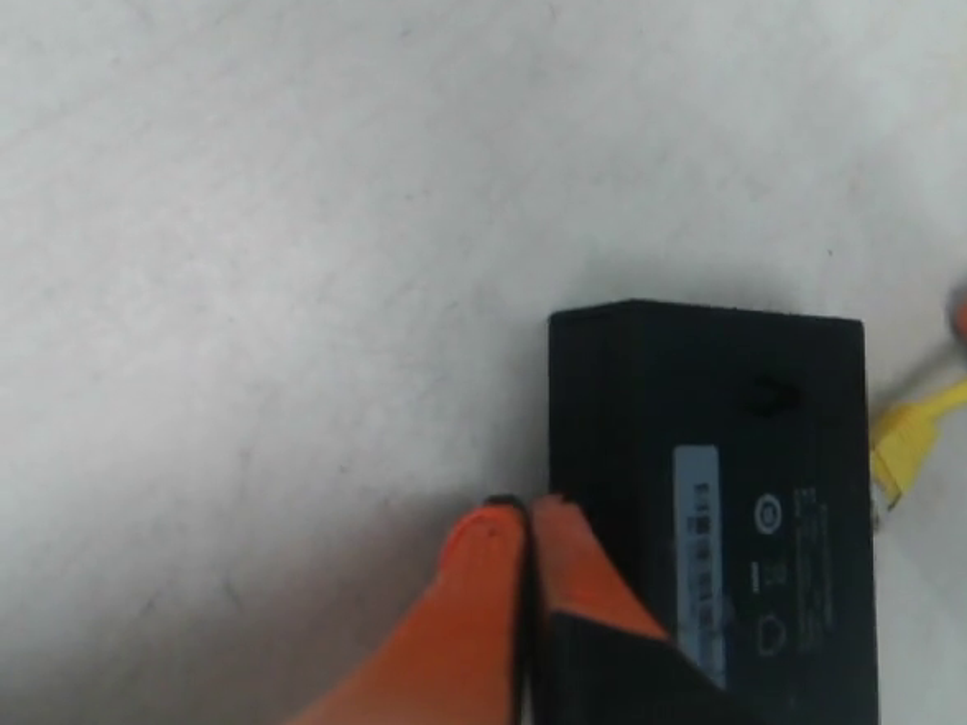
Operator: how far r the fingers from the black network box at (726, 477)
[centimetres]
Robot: 3.0 cm
